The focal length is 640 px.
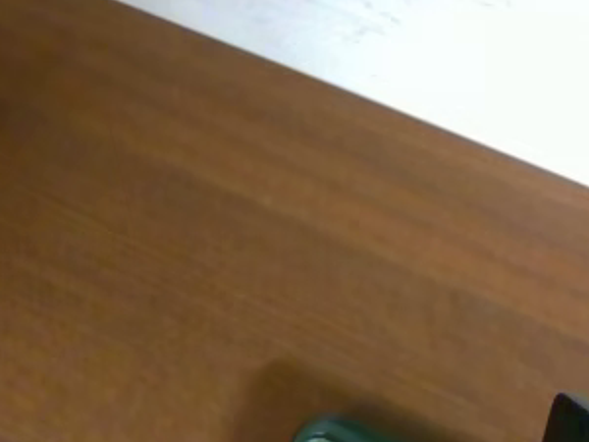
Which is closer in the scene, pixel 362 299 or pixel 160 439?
pixel 160 439

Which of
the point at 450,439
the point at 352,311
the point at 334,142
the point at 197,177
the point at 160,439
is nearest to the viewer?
the point at 160,439

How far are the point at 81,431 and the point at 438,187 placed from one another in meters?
0.343

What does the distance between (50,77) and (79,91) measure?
3.1 cm

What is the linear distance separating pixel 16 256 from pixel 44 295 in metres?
0.039

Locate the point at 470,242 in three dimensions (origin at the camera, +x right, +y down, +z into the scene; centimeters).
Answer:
(14.0, 1.7, 52.9)

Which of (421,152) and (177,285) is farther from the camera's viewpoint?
(421,152)

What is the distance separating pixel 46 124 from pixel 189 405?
0.862 feet

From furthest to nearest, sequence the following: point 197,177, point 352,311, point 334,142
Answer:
point 334,142 → point 197,177 → point 352,311

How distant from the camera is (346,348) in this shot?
0.459m

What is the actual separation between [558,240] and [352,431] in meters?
0.261

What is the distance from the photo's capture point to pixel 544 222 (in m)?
0.555

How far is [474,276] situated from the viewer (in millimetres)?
513

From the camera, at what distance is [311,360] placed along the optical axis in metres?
0.449

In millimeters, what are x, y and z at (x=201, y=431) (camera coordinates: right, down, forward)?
(-60, 135, 407)

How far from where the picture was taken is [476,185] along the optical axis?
1.844 feet

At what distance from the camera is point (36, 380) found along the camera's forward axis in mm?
403

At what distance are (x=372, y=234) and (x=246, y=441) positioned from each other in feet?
0.627

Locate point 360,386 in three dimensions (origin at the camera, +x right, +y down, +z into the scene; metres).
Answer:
(0.044, 0.113, 0.445)

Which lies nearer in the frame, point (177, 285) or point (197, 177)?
point (177, 285)

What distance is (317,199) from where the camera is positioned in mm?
523

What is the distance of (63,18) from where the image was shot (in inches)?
22.90

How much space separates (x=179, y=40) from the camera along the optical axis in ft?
1.944
